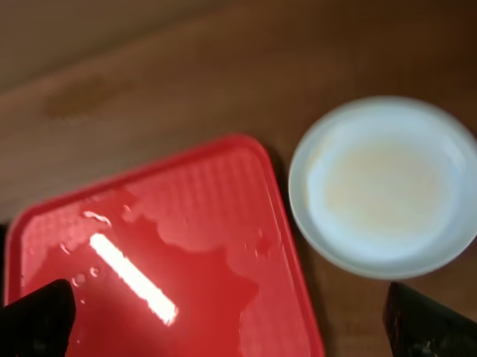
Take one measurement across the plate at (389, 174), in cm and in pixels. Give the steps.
Actual span ≈ 20.1 cm
Opposite edges: (390, 96), (390, 278)
Apparent span = 278 − 96 = 182 px
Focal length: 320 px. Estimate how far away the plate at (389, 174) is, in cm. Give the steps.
Depth = focal length × actual span / apparent span = 320 × 20.1 / 182 = 35.3 cm
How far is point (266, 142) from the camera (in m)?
0.418
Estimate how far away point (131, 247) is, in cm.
42.8
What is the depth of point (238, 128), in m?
0.437
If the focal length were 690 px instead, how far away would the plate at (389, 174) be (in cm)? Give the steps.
Depth = focal length × actual span / apparent span = 690 × 20.1 / 182 = 76.2 cm
